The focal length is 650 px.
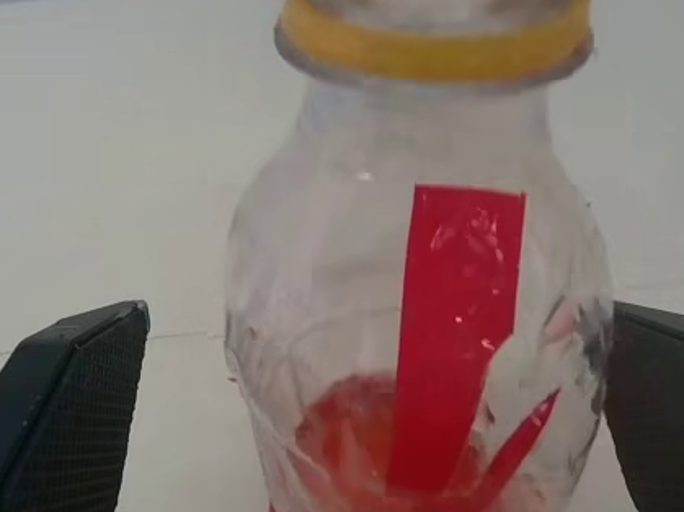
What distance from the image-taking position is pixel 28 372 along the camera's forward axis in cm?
7.0

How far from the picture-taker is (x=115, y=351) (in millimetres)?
86

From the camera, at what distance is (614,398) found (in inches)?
3.64

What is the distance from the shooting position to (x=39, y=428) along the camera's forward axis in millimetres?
63

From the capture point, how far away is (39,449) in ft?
0.206

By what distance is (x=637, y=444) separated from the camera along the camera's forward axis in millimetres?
86

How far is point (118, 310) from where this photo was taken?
9.4 centimetres

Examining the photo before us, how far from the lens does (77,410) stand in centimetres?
7.2
